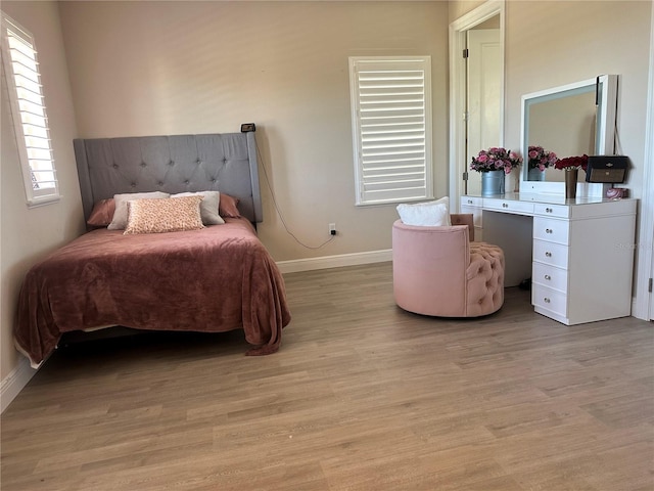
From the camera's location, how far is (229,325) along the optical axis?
2676 millimetres

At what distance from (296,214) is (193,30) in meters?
2.03

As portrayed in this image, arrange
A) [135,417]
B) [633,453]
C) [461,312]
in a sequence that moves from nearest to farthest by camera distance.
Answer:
[633,453] → [135,417] → [461,312]

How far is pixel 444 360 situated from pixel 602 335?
1.07m

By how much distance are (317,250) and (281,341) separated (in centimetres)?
200

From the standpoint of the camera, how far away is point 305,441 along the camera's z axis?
1820 millimetres

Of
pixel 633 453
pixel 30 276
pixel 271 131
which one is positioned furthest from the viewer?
pixel 271 131

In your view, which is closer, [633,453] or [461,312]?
[633,453]

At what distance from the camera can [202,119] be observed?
4.30 metres

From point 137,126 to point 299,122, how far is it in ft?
5.18

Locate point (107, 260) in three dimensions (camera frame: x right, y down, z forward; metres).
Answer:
(-1.27, 0.09, 2.53)

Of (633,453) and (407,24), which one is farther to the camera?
(407,24)

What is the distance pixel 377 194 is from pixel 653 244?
2.62 meters

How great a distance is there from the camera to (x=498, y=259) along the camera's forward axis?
10.0 ft

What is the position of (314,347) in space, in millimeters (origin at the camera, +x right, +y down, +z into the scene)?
(-81, 643, 2764)

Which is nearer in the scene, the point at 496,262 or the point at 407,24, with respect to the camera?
the point at 496,262

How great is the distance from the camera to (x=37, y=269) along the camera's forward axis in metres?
2.46

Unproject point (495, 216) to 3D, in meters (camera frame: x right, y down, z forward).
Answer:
(1.42, -0.25, 3.69)

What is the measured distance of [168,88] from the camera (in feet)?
13.8

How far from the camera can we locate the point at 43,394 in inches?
92.7

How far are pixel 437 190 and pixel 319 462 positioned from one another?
3913 millimetres

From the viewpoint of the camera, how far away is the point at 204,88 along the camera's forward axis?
4277mm

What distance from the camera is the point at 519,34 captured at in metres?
3.75
